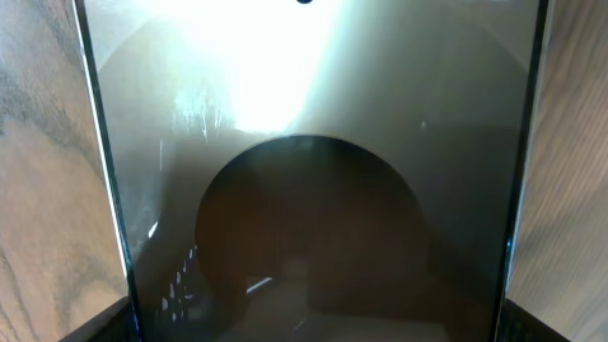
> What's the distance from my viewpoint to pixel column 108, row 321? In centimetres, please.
Approximately 8.1 centimetres.
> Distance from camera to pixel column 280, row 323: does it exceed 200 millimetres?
no
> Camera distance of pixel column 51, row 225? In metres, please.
I'd estimate 0.228 metres.
